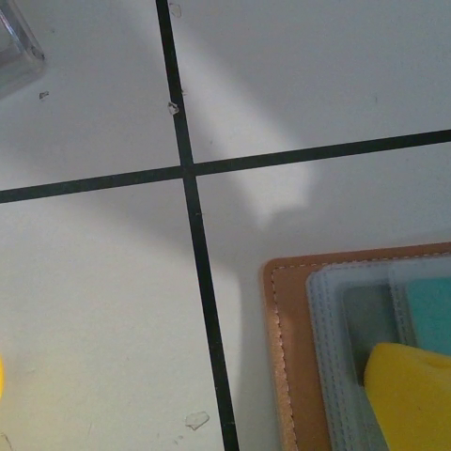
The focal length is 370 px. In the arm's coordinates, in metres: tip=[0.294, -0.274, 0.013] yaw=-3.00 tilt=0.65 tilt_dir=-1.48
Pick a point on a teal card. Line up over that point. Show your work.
Teal card: pixel (443, 315)
Where the gripper would land: (182, 357)
Gap right in the picture ≈ 0.066 m
Gap up in the picture ≈ 0.012 m
Picture right, in the arm's axes = (cos(yaw), sin(yaw)) = (cos(-3.00), sin(-3.00)) = (-0.990, -0.141)
Picture up, in the arm's axes = (-sin(yaw), cos(yaw)) = (0.141, -0.990)
Move = gap right * picture right + gap up * picture up = 0.066 * (-0.990, -0.141) + 0.012 * (0.141, -0.990) = (-0.064, -0.021) m
Goal = tip + move = (0.294, -0.274) + (-0.064, -0.021) = (0.230, -0.295) m
Distance to move = sqrt((-0.064)^2 + (-0.021)^2) = 0.067 m
Lined up already (within 0.02 m)? 0.067 >= 0.02, so no
